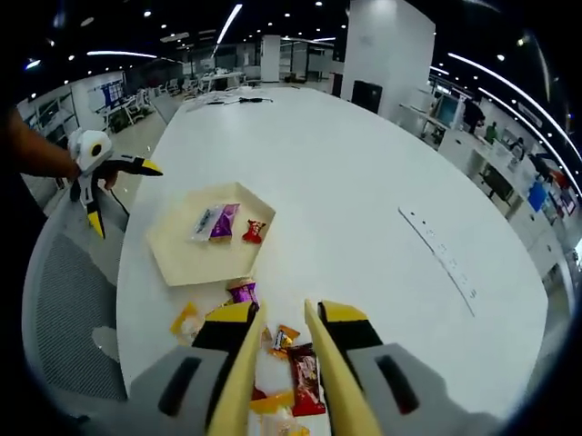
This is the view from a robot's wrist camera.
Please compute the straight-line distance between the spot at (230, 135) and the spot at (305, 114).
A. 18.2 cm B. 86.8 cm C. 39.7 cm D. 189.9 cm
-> C. 39.7 cm
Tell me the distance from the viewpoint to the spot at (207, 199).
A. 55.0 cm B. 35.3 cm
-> B. 35.3 cm
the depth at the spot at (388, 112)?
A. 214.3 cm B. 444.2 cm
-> A. 214.3 cm
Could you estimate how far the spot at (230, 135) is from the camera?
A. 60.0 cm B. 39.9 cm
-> A. 60.0 cm
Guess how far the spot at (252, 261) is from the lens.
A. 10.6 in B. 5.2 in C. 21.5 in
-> A. 10.6 in
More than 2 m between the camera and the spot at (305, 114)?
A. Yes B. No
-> B. No
